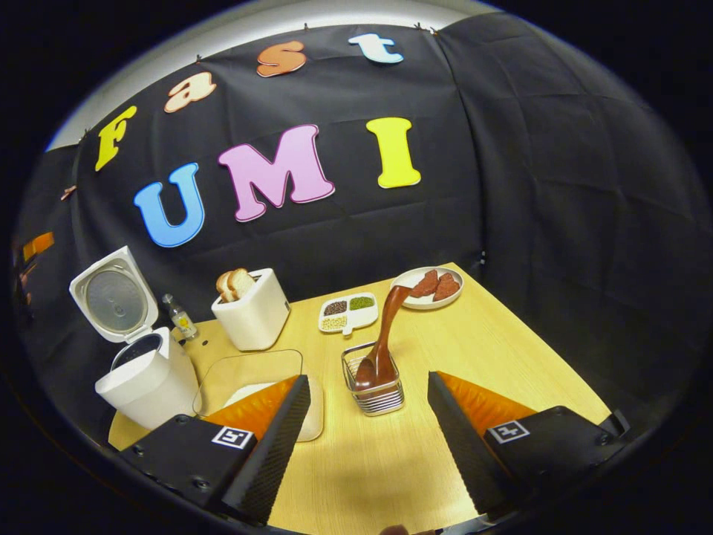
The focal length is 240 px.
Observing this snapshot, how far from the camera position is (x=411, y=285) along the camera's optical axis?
2.182 ft

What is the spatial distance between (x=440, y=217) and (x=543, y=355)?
65.4cm

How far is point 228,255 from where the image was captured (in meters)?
0.78

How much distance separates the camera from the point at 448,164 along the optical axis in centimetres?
75.0

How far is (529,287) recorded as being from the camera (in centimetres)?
70.3

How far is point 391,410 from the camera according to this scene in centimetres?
30.3

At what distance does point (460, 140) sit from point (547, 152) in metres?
0.35

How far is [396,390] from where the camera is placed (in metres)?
0.29

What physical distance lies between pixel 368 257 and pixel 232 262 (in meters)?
0.50

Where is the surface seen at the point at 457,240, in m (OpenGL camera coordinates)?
(0.393, 0.123, -0.869)

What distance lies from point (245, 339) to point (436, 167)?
864 millimetres

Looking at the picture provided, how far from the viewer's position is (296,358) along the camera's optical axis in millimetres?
423

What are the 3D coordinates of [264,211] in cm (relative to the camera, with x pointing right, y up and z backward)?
(-31.0, 21.5, -74.0)

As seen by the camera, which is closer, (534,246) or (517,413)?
(517,413)

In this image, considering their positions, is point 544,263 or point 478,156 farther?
point 478,156

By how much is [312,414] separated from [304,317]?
1.293 ft

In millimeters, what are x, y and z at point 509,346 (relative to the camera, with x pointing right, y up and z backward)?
(289, -169, -359)

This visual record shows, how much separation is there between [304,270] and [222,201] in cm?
41.2

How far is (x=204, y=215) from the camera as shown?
0.71 meters

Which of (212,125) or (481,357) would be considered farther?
(212,125)

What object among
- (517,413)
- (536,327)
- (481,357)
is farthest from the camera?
(536,327)

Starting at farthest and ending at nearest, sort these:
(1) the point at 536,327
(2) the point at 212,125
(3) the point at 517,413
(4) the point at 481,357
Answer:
(1) the point at 536,327, (2) the point at 212,125, (4) the point at 481,357, (3) the point at 517,413

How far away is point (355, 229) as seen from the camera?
0.81 meters
